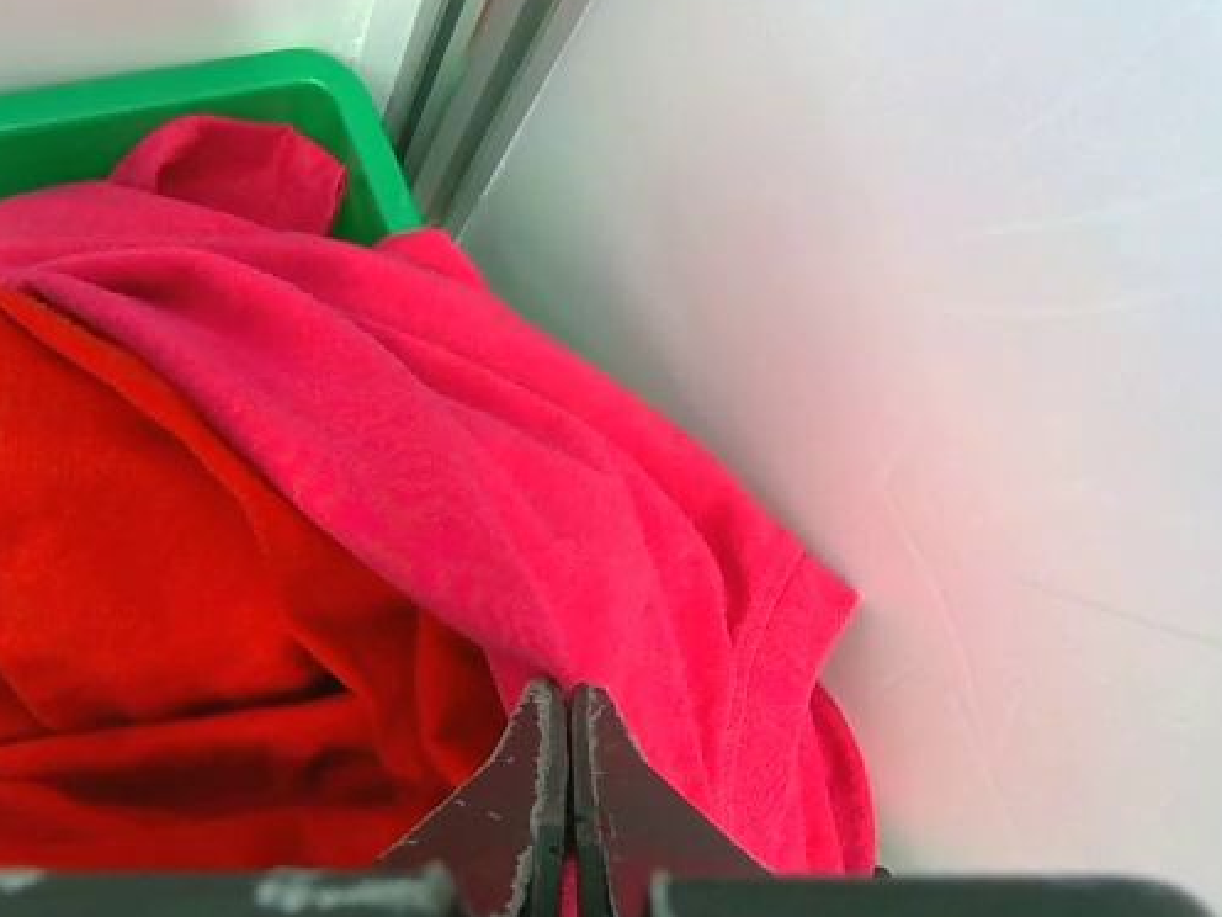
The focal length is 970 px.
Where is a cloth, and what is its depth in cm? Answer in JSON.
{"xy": [474, 459], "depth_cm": 17.3}
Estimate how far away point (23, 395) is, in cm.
15.6
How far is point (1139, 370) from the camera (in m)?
0.15
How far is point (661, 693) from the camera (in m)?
0.18
